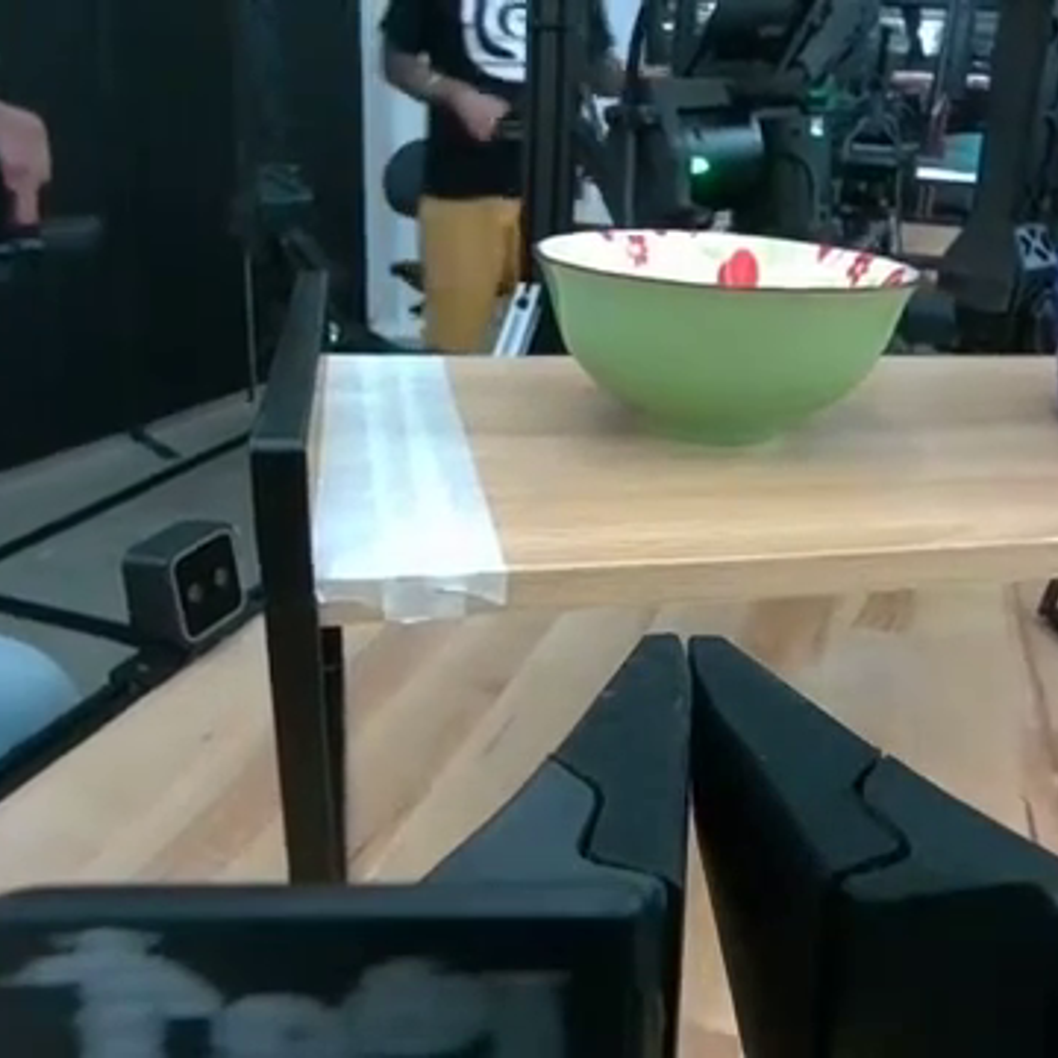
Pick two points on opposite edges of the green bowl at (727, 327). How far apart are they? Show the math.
Actual span ≈ 9.4 cm
Edge pixels: (563, 333), (886, 342)
Span in the image = √((886 − 563)² + (342 − 333)²) = 323 px
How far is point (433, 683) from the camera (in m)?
0.43
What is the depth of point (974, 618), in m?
0.52
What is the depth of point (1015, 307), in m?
0.65
